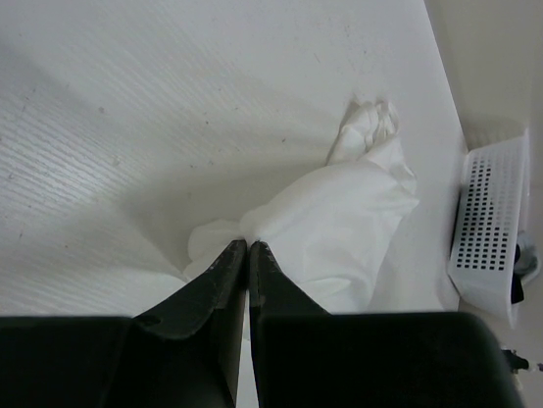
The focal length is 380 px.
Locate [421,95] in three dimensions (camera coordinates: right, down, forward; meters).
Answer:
(0.215, -0.155, 0.552)

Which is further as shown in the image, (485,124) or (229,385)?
(485,124)

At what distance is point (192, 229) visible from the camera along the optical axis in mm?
225

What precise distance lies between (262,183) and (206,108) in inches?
2.78

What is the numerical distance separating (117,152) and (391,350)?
17.9cm

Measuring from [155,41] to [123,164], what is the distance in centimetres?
6.7

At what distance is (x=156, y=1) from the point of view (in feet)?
0.65

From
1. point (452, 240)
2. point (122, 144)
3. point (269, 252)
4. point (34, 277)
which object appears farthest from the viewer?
point (452, 240)

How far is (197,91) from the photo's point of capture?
0.22m

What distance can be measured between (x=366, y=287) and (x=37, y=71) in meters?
0.35

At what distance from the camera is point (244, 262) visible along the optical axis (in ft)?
0.45

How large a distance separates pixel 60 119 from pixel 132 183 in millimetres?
45

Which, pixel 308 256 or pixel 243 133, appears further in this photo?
pixel 308 256

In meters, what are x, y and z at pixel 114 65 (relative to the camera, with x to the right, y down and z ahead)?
(-0.076, -0.067, 0.181)

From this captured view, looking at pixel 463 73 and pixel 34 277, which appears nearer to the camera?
pixel 34 277

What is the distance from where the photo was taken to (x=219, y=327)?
7.4cm

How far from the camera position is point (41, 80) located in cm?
15.6

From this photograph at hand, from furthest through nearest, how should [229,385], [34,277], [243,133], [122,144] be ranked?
[243,133] → [122,144] → [34,277] → [229,385]

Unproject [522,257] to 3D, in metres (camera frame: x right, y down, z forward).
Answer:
(0.539, 0.115, 0.827)

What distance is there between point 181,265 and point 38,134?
10.2 cm

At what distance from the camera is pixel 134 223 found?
0.19 meters

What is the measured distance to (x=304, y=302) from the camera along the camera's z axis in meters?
0.09

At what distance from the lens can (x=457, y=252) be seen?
709mm
